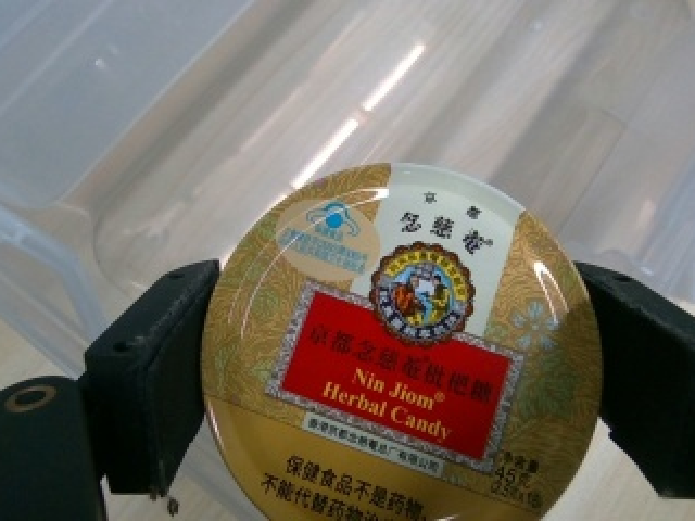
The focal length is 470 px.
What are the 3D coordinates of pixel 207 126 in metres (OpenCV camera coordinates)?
(-0.068, -0.065, 0.228)

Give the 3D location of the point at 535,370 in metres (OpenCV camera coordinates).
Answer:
(0.031, 0.018, 0.077)

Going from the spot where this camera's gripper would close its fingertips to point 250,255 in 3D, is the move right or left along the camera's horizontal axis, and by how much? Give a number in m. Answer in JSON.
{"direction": "left", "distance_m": 0.026}

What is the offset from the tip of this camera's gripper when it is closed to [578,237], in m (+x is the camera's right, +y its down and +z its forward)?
(0.099, -0.018, 0.108)

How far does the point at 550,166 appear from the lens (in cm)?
23.0

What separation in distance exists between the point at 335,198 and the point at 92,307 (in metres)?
0.170

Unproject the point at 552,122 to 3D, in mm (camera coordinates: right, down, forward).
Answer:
(103, -69, 236)

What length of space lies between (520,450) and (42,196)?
0.228 m

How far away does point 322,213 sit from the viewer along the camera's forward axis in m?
0.079

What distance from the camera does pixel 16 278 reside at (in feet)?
0.682

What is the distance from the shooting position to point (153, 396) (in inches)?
2.60

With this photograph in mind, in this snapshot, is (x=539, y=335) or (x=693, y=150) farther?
(x=693, y=150)

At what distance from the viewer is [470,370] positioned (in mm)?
77

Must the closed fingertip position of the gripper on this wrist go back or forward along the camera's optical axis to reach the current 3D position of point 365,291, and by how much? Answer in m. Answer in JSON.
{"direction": "back", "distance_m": 0.035}

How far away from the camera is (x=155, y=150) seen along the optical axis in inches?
8.84

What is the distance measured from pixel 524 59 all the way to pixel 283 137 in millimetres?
132

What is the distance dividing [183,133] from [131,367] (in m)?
0.187

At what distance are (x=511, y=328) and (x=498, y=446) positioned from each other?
0.063ft

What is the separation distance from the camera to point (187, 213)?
21.8cm

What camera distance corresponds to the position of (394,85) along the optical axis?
0.778 feet

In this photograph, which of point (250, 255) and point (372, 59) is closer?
point (250, 255)

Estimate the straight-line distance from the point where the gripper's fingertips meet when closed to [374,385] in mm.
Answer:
39

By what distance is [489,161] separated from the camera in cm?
22.9

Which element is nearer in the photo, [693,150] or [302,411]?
[302,411]
